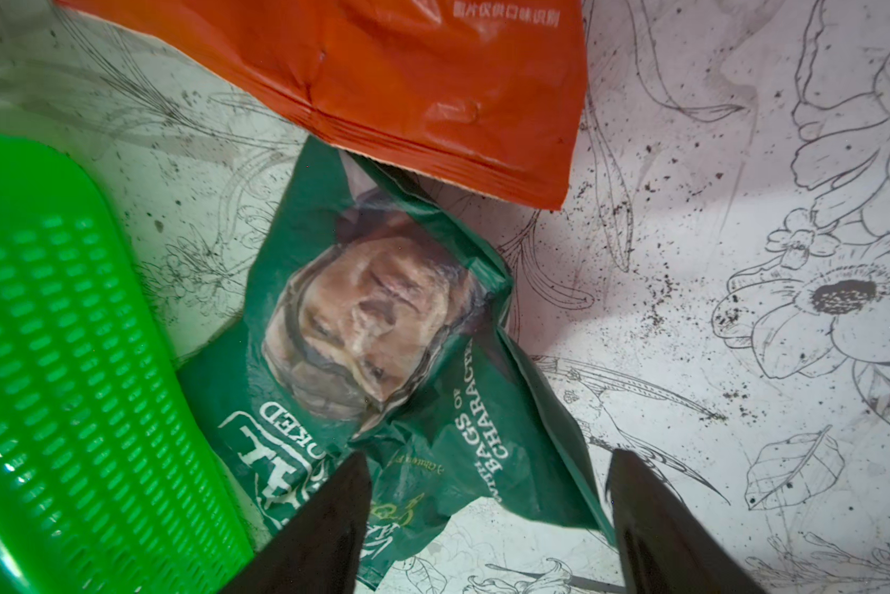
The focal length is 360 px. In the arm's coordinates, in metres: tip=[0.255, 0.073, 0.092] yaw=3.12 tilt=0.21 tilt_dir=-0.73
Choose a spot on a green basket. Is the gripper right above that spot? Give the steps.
Green basket: at (115, 509)
Going straight down, the gripper lands at: (523, 319)
Offset right in the picture: about -0.195 m
Offset up in the picture: about -0.085 m
Picture right, in the arm's axes = (cos(yaw), sin(yaw)) = (cos(3.12), sin(3.12)) = (-1.000, 0.022)
Picture up, in the arm's axes = (-sin(yaw), cos(yaw)) = (-0.022, -1.000)
Move = offset right * picture right + offset up * picture up = -0.195 * (-1.000, 0.022) + (-0.085) * (-0.022, -1.000) = (0.197, 0.081) m
New position = tip + move = (0.255, 0.073) + (0.197, 0.081) = (0.452, 0.154) m
Length of the move = sqrt(0.197^2 + 0.081^2) = 0.213 m
Lined up (within 0.02 m)? 0.213 >= 0.02, so no
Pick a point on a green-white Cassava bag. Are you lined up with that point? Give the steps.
Green-white Cassava bag: at (368, 357)
Going straight down, the gripper lands at: (523, 319)
Offset right in the picture: about -0.060 m
Offset up in the picture: about 0.000 m
Picture right, in the arm's axes = (cos(yaw), sin(yaw)) = (cos(3.12), sin(3.12)) = (-1.000, 0.022)
Picture up, in the arm's axes = (-sin(yaw), cos(yaw)) = (-0.022, -1.000)
Move = offset right * picture right + offset up * picture up = -0.060 * (-1.000, 0.022) + 0.000 * (-0.022, -1.000) = (0.060, -0.001) m
New position = tip + move = (0.255, 0.073) + (0.060, -0.001) = (0.315, 0.072) m
Length of the move = sqrt(0.060^2 + (-0.001)^2) = 0.060 m
Lined up (within 0.02 m)? 0.060 >= 0.02, so no
